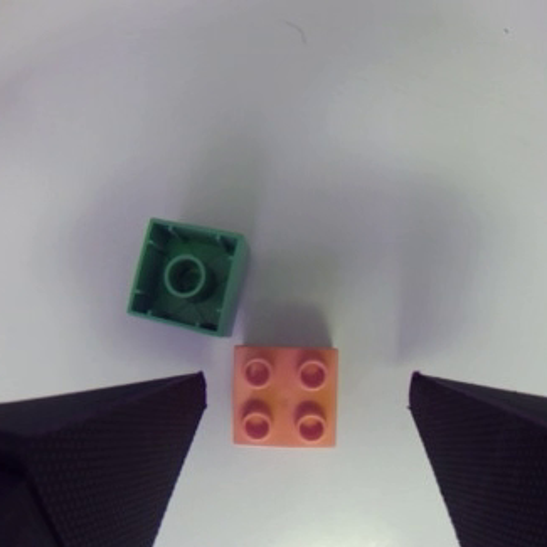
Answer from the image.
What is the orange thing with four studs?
a toy building brick
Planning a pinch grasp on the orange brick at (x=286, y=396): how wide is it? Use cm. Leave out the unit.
3.1
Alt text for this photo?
An upturned green toy brick and an orange toy brick lie on a white surface, with dark gripper fingers on either side of the orange one.
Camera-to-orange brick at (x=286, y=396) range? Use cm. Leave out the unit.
11.1
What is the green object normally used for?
building toy structures
